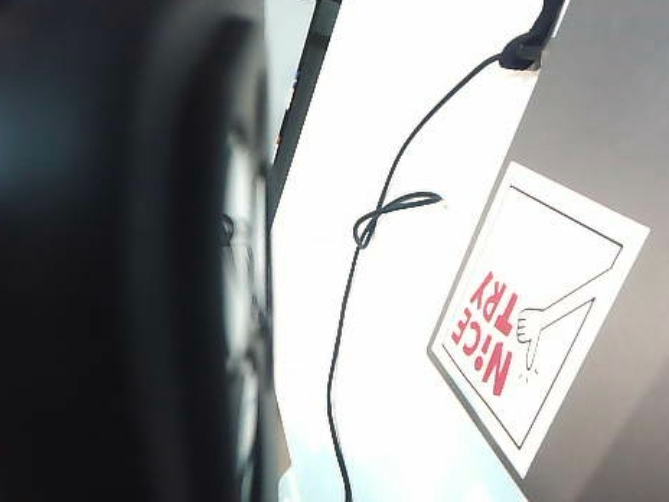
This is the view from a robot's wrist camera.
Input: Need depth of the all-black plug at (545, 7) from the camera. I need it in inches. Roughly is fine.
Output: 13 in
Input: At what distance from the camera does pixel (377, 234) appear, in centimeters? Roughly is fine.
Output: 48 cm
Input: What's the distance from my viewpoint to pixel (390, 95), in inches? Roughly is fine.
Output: 21 in
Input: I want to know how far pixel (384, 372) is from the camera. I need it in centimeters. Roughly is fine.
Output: 40 cm
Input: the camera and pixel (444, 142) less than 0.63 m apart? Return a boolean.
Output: True
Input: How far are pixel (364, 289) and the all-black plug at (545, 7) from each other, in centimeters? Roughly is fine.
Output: 22 cm
